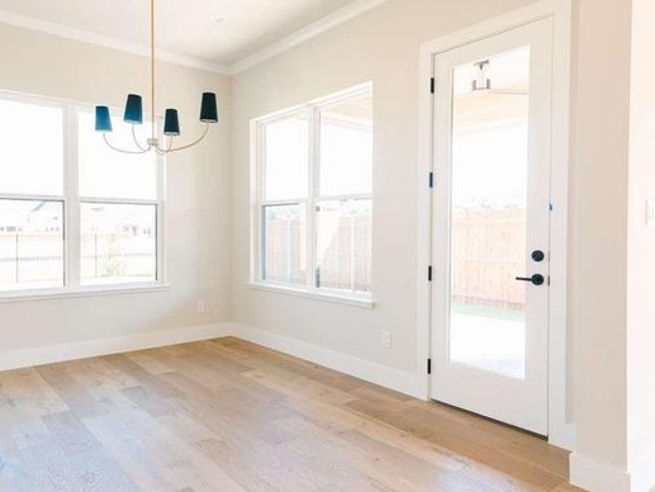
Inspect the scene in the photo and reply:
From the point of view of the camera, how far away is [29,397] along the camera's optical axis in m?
3.29

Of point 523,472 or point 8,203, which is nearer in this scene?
point 523,472

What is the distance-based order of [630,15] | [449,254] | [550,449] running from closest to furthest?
[630,15]
[550,449]
[449,254]

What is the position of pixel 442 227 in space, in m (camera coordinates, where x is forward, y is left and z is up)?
(3.37, -0.76, 0.12)

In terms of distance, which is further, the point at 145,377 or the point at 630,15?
the point at 145,377

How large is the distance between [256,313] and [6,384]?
234cm

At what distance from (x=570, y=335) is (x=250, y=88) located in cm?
378

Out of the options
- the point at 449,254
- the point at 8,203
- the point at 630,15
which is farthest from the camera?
the point at 8,203

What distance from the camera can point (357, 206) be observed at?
4102 mm

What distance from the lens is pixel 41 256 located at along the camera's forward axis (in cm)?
414

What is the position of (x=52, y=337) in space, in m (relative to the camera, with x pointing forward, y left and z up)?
(4.16, 2.47, -0.83)

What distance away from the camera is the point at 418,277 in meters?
3.51

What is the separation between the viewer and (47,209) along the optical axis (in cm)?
416

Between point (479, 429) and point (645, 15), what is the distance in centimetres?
229

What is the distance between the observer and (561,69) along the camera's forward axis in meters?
2.78

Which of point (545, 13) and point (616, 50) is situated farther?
point (545, 13)

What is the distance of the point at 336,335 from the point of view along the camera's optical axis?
13.8ft

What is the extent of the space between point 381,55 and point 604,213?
2102 millimetres

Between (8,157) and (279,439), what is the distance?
10.8 feet

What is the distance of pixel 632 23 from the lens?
221 cm

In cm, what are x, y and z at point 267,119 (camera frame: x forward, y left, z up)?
(499, 63, 130)

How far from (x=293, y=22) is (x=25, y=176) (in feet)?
8.86

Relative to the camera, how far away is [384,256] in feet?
12.4
